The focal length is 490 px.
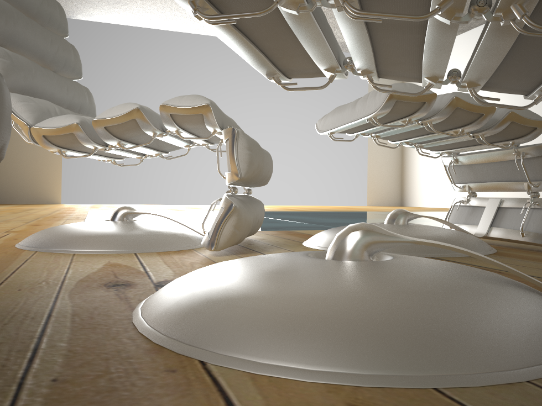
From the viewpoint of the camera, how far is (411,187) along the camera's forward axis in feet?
25.9

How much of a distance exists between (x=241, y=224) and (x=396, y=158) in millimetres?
7300

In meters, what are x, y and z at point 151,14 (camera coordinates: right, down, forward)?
(-1.53, -2.42, 6.21)

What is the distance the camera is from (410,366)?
39 cm

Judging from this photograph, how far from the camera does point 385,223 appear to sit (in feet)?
4.79

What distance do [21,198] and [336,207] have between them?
4025 mm

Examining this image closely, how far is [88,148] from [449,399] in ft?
3.87

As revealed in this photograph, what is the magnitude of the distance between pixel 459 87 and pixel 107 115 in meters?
0.80

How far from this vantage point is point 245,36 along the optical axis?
2.08ft

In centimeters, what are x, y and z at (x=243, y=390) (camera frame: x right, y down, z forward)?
(-2, 14, 36)

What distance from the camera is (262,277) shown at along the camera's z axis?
21.3 inches

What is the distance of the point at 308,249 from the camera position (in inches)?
51.9

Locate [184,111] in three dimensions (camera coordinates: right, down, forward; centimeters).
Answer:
(-20, -21, 114)

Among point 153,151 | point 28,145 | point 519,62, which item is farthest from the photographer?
point 28,145

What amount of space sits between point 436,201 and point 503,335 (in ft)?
23.8

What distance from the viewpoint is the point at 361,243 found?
2.00 feet

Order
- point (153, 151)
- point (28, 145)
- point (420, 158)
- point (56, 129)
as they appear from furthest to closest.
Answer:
point (420, 158), point (28, 145), point (153, 151), point (56, 129)

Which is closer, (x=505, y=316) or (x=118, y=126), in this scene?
(x=505, y=316)

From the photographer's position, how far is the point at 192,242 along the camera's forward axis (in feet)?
4.36

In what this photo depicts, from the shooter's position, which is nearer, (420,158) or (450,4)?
(450,4)

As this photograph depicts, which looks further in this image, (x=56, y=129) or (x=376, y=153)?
(x=376, y=153)

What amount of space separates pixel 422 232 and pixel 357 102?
0.40 metres

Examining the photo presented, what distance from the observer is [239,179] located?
3.70ft
